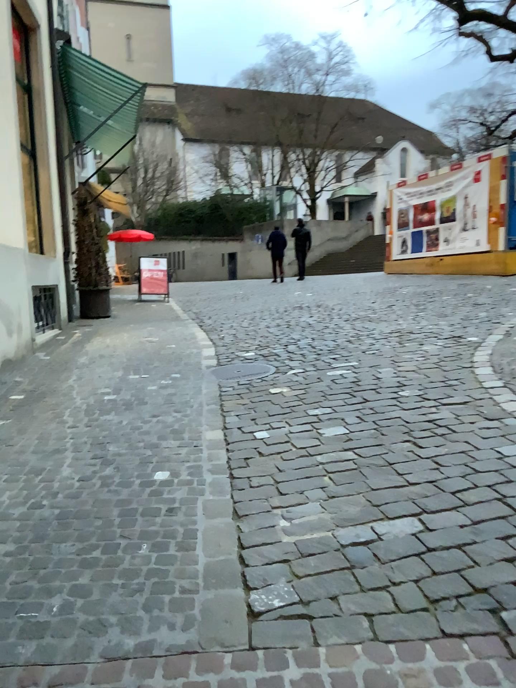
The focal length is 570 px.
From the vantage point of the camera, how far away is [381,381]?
4809 mm

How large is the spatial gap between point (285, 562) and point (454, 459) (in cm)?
134

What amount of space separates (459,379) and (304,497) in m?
2.46

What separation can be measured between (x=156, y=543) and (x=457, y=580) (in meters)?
1.21

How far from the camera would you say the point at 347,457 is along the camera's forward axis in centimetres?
327

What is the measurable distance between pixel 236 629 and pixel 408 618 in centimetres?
58

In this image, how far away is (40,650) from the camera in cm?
180

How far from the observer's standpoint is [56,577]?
218 centimetres

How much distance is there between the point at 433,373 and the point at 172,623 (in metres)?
3.60

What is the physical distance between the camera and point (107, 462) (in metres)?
3.30

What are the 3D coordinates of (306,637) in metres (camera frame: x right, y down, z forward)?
(0.16, 0.97, 1.83)

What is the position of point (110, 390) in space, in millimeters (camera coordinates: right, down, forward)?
(-1242, 451, 4824)

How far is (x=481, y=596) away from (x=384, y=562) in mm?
363

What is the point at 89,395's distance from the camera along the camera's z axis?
4695mm

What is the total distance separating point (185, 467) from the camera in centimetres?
320

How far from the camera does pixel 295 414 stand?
162 inches

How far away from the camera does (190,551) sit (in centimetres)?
235

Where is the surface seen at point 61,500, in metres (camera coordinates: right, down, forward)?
(-0.97, 0.82, 2.84)
